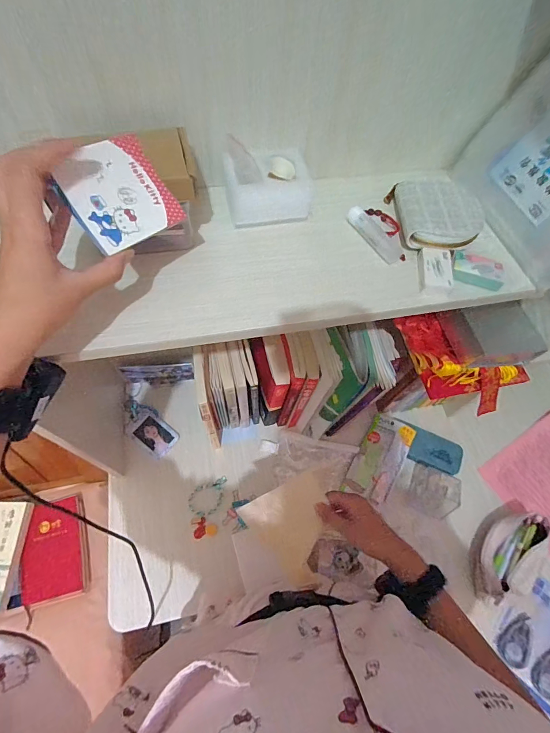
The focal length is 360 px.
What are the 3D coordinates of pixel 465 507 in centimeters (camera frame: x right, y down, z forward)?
(39.8, 29.4, 74.9)

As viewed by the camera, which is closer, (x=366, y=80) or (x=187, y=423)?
(x=366, y=80)

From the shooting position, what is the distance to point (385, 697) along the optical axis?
0.218 meters

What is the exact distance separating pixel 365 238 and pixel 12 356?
362 millimetres

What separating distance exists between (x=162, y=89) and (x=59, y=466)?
874 millimetres

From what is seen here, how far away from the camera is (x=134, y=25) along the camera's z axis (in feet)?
1.077

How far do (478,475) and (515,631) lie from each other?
0.274 metres

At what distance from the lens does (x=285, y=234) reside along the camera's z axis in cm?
42.6

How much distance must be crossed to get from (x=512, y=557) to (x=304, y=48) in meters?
0.840

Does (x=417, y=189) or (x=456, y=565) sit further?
(x=456, y=565)

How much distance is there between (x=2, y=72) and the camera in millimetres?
332

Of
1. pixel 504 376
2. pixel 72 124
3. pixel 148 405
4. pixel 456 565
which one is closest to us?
pixel 72 124

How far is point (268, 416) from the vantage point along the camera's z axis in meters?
0.815

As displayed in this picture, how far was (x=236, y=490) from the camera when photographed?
743mm

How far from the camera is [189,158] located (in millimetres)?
393

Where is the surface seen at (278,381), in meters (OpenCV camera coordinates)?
(0.007, 0.027, 0.650)

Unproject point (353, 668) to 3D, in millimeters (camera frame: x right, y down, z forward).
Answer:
(54, 208, 247)

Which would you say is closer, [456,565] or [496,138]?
[496,138]

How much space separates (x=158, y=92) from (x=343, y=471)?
27.31 inches

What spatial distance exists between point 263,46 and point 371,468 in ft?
2.287

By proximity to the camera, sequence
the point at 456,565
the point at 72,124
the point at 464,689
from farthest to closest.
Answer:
the point at 456,565
the point at 72,124
the point at 464,689

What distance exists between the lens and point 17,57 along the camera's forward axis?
1.081ft

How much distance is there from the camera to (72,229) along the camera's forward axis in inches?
12.50
